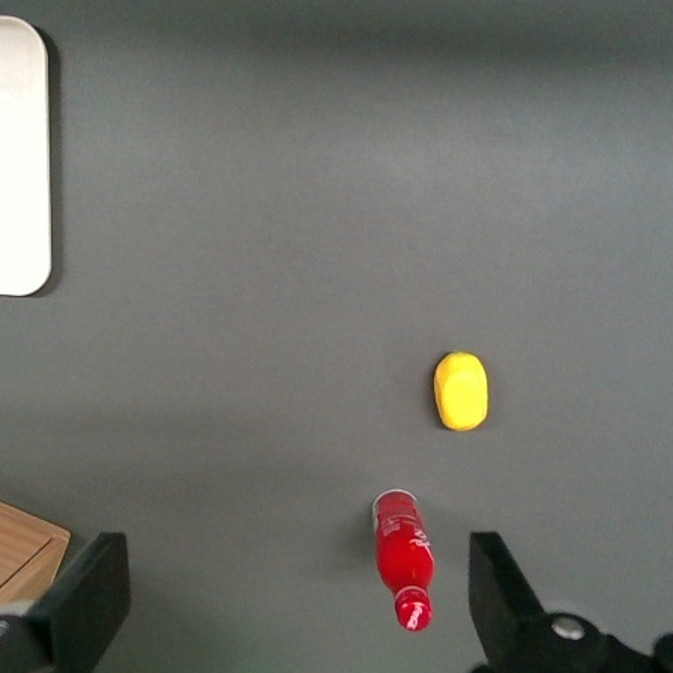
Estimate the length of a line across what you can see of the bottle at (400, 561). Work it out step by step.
Real size: about 4.8 cm
Endpoints: (377, 567), (429, 554)
Size in the image = sqrt((429 - 377)^2 + (567 - 554)^2) = 54 px
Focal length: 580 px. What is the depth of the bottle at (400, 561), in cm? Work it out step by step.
Depth = focal length * real size / size in the image = 580 * 4.8 / 54 = 51.6 cm
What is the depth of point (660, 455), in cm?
62.2
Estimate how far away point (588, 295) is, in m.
0.594
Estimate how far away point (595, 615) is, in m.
0.654
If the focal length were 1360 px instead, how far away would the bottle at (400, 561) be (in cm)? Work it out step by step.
Depth = focal length * real size / size in the image = 1360 * 4.8 / 54 = 120.9 cm
